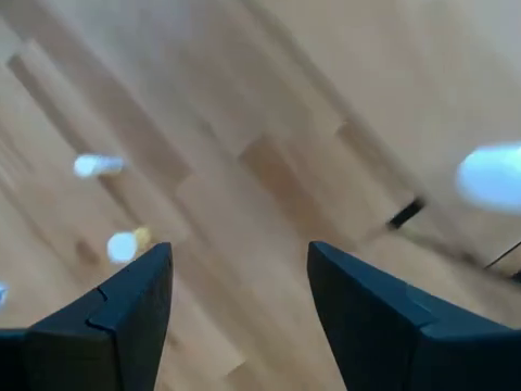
### wrist camera vertical offset from the gripper's centerline to the white blob located at (507, 177)
Measure in metres.
0.006 meters up.

### In image terms, is the white blob located at (507, 177) left of the end effector? Answer yes or no.
No.

### The shelf leg located at (408, 212): how far in front of the fingers, along the direction the hand points (metres)?
~0.230 meters.

### Forward gap along the gripper's axis between gripper tips and the white blob located at (507, 177) (metres)?
~0.063 meters.

### Quick one: lateral offset from the jaws to the shelf leg located at (408, 212) (metres)?
0.186 meters to the right.

